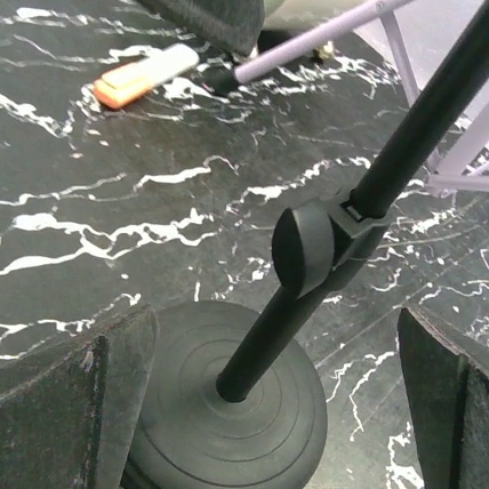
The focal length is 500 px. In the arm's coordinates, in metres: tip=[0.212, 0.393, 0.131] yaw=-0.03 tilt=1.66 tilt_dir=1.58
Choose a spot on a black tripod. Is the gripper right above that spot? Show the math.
Black tripod: at (230, 435)
Spot straight below the gripper: (274, 313)
Gap right in the picture ~ 0.016 m (measured in the arm's xy plane; from this camera angle, the point appears left of the landing spot)
Gap up in the picture ~ 0.007 m (measured in the arm's xy plane; from this camera angle, the point appears below the landing spot)
Picture right, in the arm's axes = (cos(yaw), sin(yaw)) = (cos(-0.03), sin(-0.03)) = (1.000, -0.030)
Picture up, in the arm's axes = (-sin(yaw), cos(yaw)) = (0.030, 1.000)
Move = gap right * picture right + gap up * picture up = 0.016 * (1.000, -0.030) + 0.007 * (0.030, 1.000) = (0.016, 0.007) m
Target = tip + move = (0.212, 0.393) + (0.016, 0.007) = (0.228, 0.400) m
Length of the move = sqrt(0.016**2 + 0.007**2) = 0.017 m
Lined up (within 0.02 m)? 0.017 < 0.02, so yes
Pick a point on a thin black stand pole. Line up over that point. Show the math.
Thin black stand pole: at (449, 87)
Spot straight below the gripper: (274, 313)
Gap right in the picture ~ 0.016 m
Gap up in the picture ~ 0.021 m
Picture right, in the arm's axes = (cos(yaw), sin(yaw)) = (cos(-0.03), sin(-0.03)) = (1.000, -0.030)
Picture up, in the arm's axes = (-sin(yaw), cos(yaw)) = (0.030, 1.000)
Move = gap right * picture right + gap up * picture up = 0.016 * (1.000, -0.030) + 0.021 * (0.030, 1.000) = (0.017, 0.021) m
Target = tip + move = (0.212, 0.393) + (0.017, 0.021) = (0.229, 0.414) m
Length of the move = sqrt(0.017**2 + 0.021**2) = 0.027 m
Lined up before the move (within 0.02 m)? 0.027 >= 0.02, so no
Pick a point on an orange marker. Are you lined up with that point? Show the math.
Orange marker: at (133, 79)
Spot straight below the gripper: (274, 313)
Gap right in the picture ~ -0.087 m
Gap up in the picture ~ 0.263 m
Picture right, in the arm's axes = (cos(yaw), sin(yaw)) = (cos(-0.03), sin(-0.03)) = (1.000, -0.030)
Picture up, in the arm's axes = (-sin(yaw), cos(yaw)) = (0.030, 1.000)
Move = gap right * picture right + gap up * picture up = -0.087 * (1.000, -0.030) + 0.263 * (0.030, 1.000) = (-0.079, 0.266) m
Target = tip + move = (0.212, 0.393) + (-0.079, 0.266) = (0.133, 0.659) m
Length of the move = sqrt((-0.079)**2 + 0.266**2) = 0.277 m
Lined up (within 0.02 m)? 0.277 >= 0.02, so no
